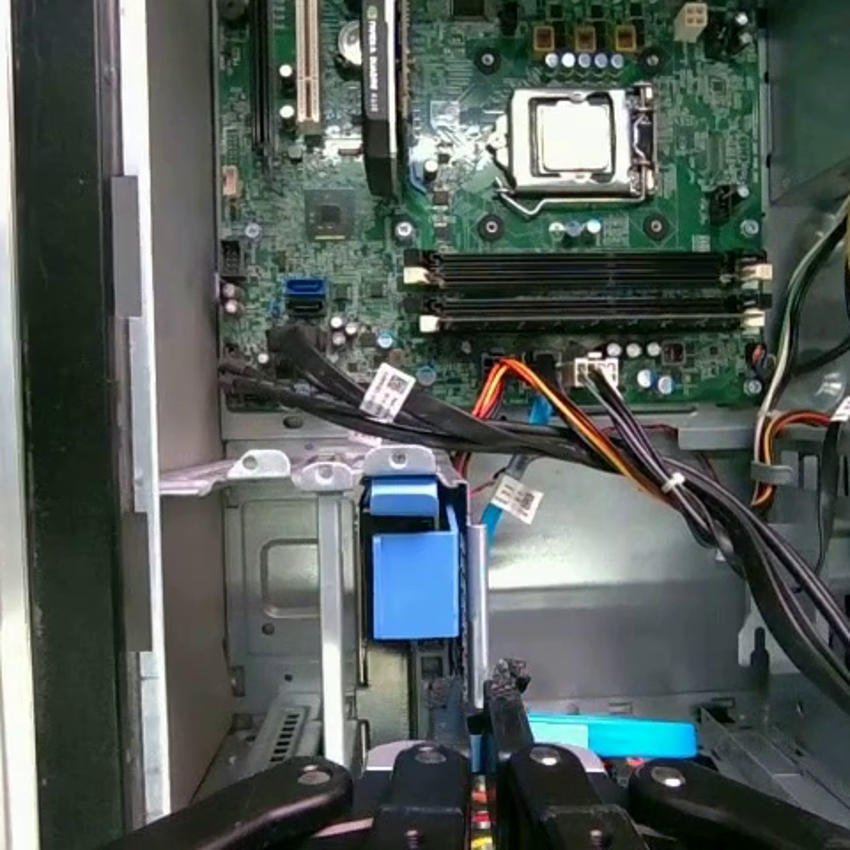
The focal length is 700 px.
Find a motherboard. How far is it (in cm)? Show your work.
Position in the image: (470, 185)
Endpoints: (222, 203), (760, 203)
Size in pixels = 760 - 222 = 538 px
True size: about 24.2 cm
Distance from the camera = focal length * true size / size in pixels = 700 * 24.2 / 538 = 31.5 cm
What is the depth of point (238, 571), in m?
0.321
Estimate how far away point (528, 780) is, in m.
0.103
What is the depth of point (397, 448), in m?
0.171
